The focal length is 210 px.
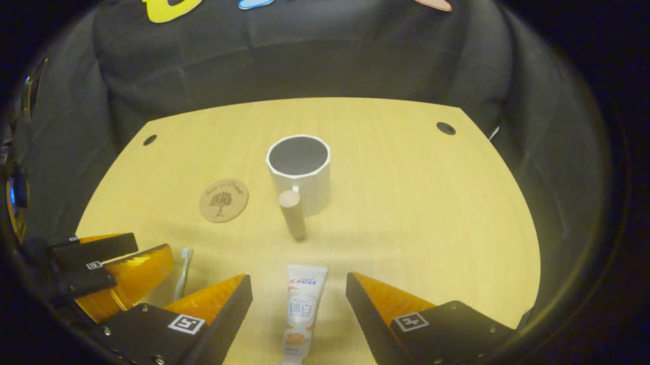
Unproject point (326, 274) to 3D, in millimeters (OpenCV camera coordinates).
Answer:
(5, 125, 220)

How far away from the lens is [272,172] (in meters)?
0.218

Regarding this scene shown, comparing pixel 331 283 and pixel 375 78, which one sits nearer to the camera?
pixel 331 283

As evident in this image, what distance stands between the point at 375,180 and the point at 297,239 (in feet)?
0.534

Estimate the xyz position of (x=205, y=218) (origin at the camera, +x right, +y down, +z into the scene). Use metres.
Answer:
(-0.188, 0.065, 0.272)

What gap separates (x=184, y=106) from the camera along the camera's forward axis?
0.565 meters

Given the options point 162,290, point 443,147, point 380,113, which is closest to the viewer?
point 162,290

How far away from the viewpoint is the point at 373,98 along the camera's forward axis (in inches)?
20.91

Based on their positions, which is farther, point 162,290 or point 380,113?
point 380,113

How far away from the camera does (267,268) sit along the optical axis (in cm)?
22.7

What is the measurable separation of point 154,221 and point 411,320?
1.302 feet

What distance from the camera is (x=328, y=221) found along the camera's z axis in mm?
276

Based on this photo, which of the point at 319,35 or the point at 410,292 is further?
the point at 319,35

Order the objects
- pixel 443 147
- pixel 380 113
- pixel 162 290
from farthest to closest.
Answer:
pixel 380 113
pixel 443 147
pixel 162 290

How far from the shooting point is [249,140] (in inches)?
15.87

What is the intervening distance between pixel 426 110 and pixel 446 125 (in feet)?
0.277

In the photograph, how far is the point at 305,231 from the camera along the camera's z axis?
0.244 metres

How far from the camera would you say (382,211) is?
284 millimetres

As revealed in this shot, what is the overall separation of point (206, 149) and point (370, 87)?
0.492 meters

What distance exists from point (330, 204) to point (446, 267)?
0.668 ft

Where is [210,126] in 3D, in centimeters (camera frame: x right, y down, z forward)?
(-29.6, -17.0, 44.9)

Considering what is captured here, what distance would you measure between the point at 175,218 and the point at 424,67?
0.756 m

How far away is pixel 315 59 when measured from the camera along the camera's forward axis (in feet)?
1.544
